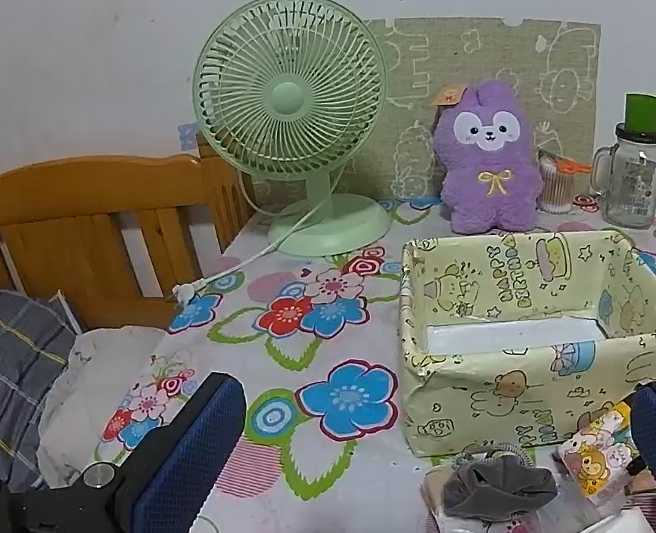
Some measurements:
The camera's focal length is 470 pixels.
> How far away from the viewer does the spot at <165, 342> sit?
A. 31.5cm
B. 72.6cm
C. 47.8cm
C.
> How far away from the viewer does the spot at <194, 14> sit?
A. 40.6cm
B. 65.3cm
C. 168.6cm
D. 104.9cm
B.
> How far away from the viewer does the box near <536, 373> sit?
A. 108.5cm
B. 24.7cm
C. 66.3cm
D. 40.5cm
B.
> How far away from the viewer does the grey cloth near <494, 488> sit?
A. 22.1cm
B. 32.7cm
A.
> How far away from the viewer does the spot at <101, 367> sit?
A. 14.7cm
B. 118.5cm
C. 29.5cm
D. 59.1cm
D.
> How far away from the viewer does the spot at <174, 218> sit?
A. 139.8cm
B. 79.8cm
B.
